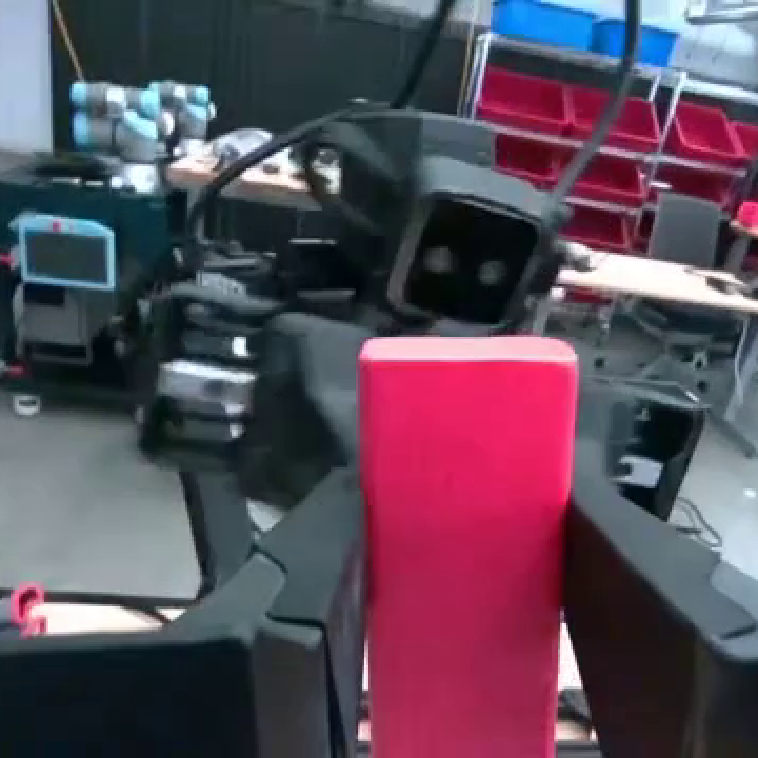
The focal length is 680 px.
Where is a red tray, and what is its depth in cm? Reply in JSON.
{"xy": [521, 104], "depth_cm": 416.8}
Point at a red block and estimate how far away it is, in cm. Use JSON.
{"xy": [464, 399], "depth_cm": 9.2}
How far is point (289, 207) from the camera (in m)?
2.565
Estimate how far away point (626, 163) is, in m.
4.293
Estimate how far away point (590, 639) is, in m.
0.090
